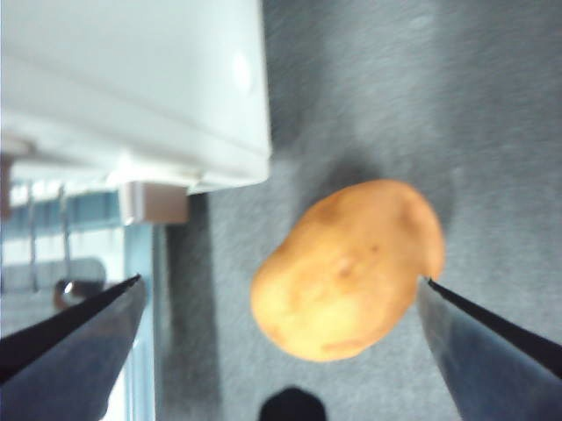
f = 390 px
1. how far the potato from gripper fingers
[A] 3.3 centimeters
[B] 6.6 centimeters
[C] 13.2 centimeters
[D] 26.4 centimeters
[A]
